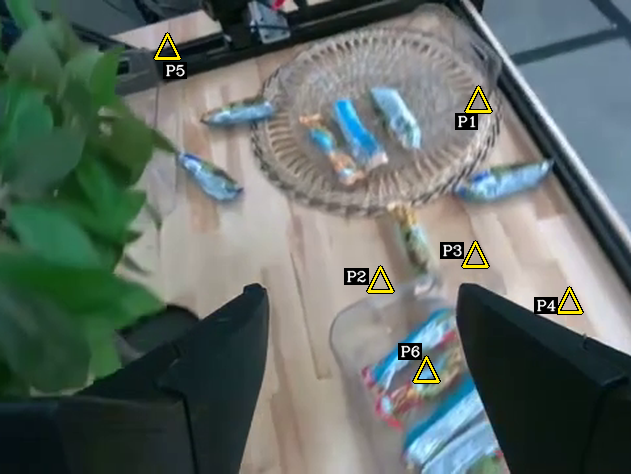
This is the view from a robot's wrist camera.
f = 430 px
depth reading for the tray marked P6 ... 43.7 centimeters
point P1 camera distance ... 62.4 centimeters
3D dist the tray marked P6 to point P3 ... 16.0 centimeters
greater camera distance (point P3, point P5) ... Point P5
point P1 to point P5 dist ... 55.5 centimeters
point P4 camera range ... 46.9 centimeters
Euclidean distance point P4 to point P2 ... 21.4 centimeters
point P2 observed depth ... 52.2 centimeters
